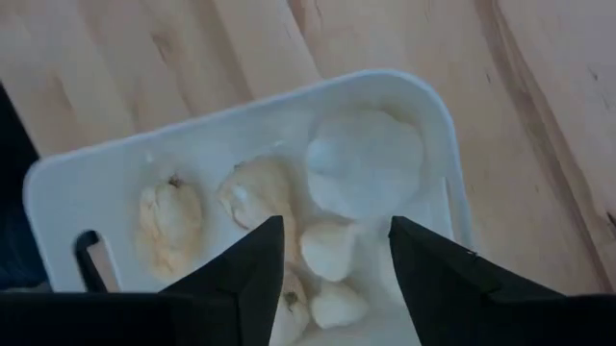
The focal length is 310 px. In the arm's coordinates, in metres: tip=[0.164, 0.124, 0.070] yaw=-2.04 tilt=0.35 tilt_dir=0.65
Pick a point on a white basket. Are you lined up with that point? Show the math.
White basket: at (87, 183)
Spot straight below the gripper: (372, 180)
Gap right in the picture ≈ -0.148 m
Gap up in the picture ≈ 0.001 m
Picture right, in the arm's axes = (cos(yaw), sin(yaw)) = (cos(-2.04), sin(-2.04)) = (-0.452, -0.892)
Picture up, in the arm's axes = (-sin(yaw), cos(yaw)) = (0.892, -0.452)
Move = gap right · picture right + gap up · picture up = -0.148 · (-0.452, -0.892) + 0.001 · (0.892, -0.452) = (0.068, 0.132) m
Goal = tip + move = (0.164, 0.124) + (0.068, 0.132) = (0.232, 0.256) m
Distance to move = √(0.068² + 0.132²) = 0.148 m
Lined up (within 0.02 m)? 0.148 ≥ 0.02, so no
